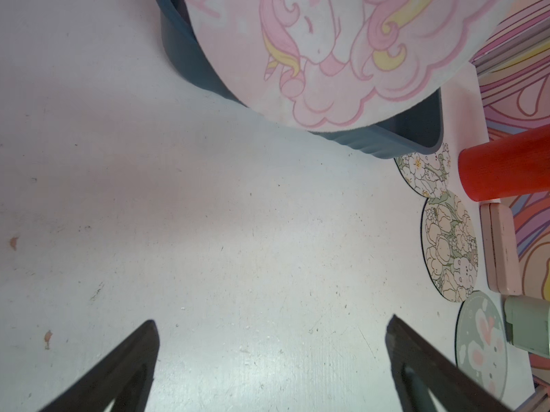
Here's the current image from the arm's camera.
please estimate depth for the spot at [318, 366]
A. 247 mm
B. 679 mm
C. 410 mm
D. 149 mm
A
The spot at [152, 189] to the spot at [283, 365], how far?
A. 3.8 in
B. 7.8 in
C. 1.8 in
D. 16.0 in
B
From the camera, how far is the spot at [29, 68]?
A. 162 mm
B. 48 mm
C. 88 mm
A
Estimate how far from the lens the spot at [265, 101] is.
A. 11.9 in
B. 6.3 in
B
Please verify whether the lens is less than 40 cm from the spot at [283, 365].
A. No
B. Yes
B
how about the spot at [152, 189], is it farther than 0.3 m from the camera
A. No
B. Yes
A
